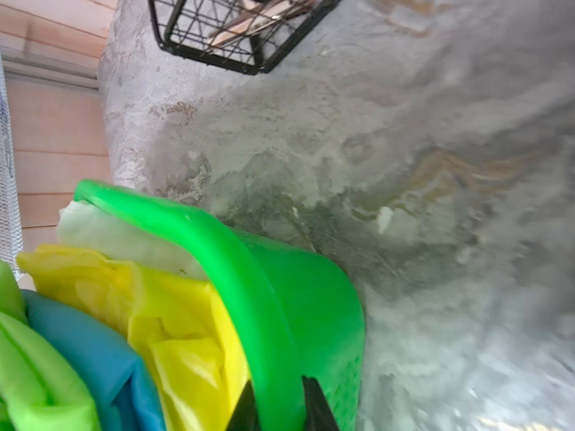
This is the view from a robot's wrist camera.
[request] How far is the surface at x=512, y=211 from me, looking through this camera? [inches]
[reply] 4in
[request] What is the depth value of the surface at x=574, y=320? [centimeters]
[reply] 10cm
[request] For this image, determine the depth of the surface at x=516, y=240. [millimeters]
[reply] 111mm
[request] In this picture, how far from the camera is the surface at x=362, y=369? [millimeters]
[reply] 165mm
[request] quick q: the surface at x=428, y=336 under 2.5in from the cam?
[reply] no
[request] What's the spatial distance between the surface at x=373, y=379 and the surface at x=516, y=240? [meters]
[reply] 0.10m
